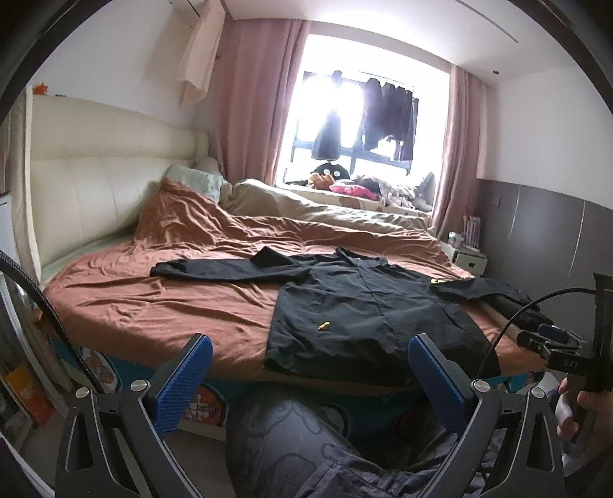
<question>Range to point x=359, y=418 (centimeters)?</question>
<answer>43 centimeters</answer>
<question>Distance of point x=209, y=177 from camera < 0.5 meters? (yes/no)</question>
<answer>no</answer>
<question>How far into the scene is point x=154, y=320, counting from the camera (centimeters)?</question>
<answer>40 centimeters</answer>
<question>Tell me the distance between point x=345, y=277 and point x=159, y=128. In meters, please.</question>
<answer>1.43 meters</answer>
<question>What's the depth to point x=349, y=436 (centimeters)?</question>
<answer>44 centimeters</answer>
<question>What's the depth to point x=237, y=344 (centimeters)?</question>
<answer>40 centimeters</answer>
